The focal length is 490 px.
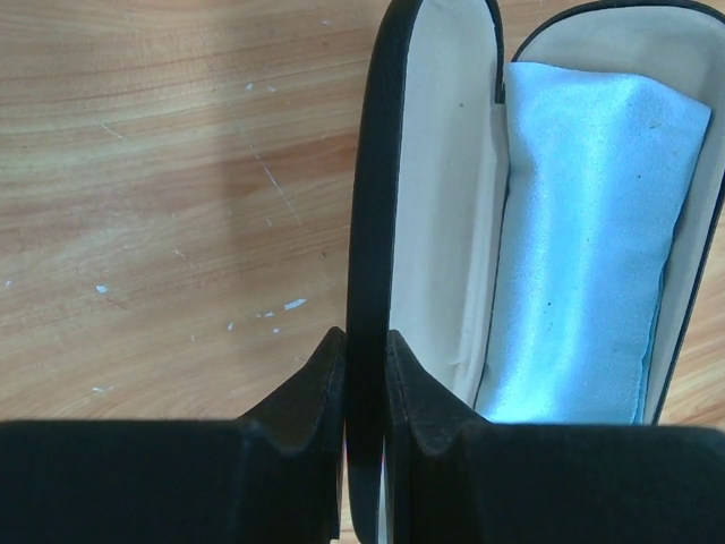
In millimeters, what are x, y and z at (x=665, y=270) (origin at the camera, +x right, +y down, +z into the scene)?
(84, 0, 133)

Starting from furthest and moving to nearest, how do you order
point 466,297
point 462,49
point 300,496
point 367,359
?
1. point 466,297
2. point 462,49
3. point 367,359
4. point 300,496

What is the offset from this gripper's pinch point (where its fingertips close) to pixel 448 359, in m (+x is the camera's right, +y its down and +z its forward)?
(0.026, 0.009, 0.010)

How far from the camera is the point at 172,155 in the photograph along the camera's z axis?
171 millimetres

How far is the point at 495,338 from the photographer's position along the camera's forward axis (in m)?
0.156

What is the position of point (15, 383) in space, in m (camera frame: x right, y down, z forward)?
(-0.125, 0.040, 0.176)

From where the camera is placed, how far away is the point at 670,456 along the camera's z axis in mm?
32

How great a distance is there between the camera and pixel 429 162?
0.142 metres

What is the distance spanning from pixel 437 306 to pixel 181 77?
0.115 metres

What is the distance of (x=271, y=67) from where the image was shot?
0.567 ft

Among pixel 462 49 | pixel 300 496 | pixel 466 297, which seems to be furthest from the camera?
pixel 466 297

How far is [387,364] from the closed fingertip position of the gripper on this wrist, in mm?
37

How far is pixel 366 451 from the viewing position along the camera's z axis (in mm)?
107

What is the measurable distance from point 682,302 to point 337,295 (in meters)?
0.122

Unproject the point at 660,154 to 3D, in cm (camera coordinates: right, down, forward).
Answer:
(7.9, -3.1, 12.8)

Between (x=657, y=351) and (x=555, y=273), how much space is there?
0.117 feet

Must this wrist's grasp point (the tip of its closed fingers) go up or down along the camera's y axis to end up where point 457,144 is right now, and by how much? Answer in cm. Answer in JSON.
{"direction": "up", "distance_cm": 5.7}

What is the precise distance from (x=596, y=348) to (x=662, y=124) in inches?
2.57

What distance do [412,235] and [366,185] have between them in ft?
0.162

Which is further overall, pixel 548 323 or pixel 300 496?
pixel 548 323

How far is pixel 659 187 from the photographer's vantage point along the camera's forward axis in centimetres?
13.0

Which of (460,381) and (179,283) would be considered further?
(179,283)

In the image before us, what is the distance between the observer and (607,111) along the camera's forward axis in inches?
5.03

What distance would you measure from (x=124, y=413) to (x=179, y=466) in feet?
0.601

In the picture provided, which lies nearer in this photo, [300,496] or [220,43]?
[300,496]

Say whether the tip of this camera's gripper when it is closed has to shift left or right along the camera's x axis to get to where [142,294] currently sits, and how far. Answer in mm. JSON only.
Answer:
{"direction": "left", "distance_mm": 83}

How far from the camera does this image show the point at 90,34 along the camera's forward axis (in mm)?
155
